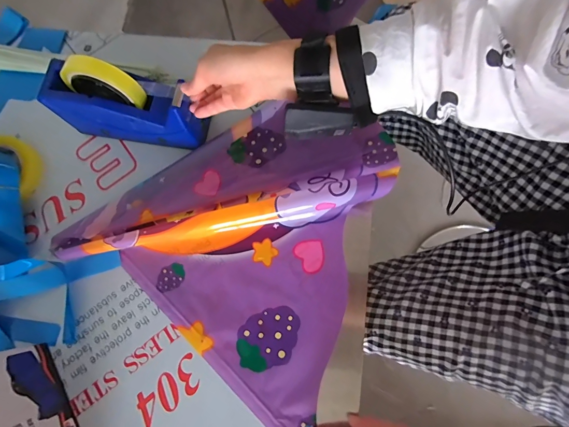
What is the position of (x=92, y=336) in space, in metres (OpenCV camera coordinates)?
(-0.264, 0.170, 0.437)

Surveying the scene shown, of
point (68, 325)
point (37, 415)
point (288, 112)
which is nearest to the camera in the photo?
point (288, 112)

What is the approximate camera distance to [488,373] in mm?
375

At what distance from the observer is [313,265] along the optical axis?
441 mm

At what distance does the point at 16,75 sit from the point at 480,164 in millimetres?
778

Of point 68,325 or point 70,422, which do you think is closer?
point 70,422

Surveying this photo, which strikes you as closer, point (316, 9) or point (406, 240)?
point (316, 9)

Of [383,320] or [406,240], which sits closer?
[383,320]

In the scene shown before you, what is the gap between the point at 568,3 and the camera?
0.20 m

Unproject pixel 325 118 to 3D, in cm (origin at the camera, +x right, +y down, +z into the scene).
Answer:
(4.0, -9.3, 31.3)

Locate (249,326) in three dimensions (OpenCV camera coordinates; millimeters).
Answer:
(-47, 152, 427)

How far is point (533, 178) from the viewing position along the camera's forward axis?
1.347 feet

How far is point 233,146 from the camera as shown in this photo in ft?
1.55

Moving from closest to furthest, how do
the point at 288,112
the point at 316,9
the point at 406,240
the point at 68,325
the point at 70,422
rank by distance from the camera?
the point at 288,112
the point at 70,422
the point at 68,325
the point at 316,9
the point at 406,240

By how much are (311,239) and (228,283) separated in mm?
131

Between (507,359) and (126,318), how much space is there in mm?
478

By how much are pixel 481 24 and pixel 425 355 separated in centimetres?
36.7

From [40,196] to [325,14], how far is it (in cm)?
63.2

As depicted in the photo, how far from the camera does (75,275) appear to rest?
1.493 feet

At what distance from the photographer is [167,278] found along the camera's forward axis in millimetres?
449

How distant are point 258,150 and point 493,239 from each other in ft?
1.17

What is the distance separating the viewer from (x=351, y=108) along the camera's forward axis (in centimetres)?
31.0

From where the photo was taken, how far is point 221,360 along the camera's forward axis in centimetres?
41.8
